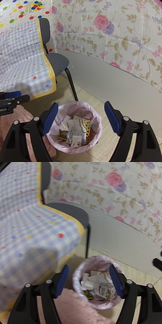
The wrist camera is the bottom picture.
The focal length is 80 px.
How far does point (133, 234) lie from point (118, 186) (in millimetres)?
375

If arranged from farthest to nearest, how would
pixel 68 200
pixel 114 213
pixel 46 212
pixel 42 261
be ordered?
pixel 68 200
pixel 114 213
pixel 46 212
pixel 42 261

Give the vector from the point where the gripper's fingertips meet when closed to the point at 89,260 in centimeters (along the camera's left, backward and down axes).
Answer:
(-2.9, -25.0, 4.9)

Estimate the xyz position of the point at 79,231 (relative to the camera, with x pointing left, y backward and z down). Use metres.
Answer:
(0.006, -0.245, -0.036)

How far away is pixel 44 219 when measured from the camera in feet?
0.835

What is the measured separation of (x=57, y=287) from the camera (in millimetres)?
67

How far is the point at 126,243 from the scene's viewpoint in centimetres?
57.0

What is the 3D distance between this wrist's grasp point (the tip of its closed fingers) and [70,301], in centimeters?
9.4

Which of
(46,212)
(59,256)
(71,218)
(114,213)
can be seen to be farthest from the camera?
(114,213)

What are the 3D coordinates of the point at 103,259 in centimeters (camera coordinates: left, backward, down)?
(-12.1, -39.9, 9.1)

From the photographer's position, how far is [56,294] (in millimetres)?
60

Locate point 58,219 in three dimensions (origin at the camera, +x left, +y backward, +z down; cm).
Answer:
(8.3, -25.9, -8.6)

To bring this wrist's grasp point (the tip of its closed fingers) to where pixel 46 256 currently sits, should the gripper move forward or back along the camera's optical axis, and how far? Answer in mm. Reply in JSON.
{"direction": "forward", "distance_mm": 39}

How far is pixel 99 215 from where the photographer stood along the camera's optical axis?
0.547m

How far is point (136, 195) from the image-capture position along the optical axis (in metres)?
0.323

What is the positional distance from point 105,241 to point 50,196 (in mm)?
697

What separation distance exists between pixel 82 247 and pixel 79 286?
535 mm

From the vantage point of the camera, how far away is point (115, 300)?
9.54 inches

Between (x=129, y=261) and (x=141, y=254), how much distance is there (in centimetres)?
15.5

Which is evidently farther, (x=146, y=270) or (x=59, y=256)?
(x=146, y=270)

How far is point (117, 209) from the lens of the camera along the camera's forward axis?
1.479 ft

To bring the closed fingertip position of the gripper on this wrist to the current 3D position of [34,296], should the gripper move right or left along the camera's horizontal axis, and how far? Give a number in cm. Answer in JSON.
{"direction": "left", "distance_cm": 6.6}

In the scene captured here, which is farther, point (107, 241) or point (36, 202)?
point (107, 241)

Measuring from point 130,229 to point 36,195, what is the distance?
691mm

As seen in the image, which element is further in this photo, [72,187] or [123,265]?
[123,265]

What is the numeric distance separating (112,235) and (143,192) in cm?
42.6

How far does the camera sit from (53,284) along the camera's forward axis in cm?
7.0
